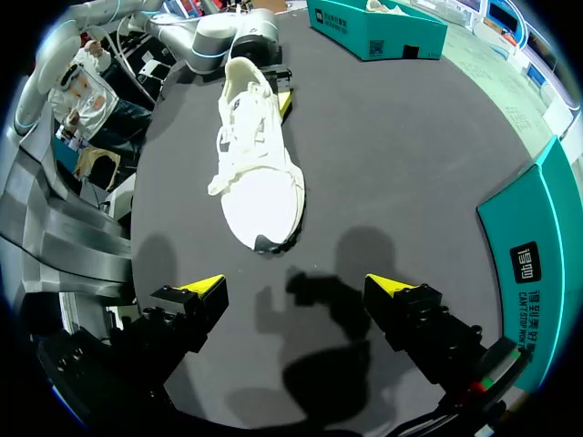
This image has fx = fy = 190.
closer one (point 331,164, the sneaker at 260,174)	The sneaker at 260,174.
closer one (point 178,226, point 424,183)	Point 424,183.
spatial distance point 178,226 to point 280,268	7.3 inches.
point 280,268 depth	9.1 inches.
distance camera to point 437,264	7.6 inches.
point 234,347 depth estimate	8.0 inches.
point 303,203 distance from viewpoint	8.9 inches.
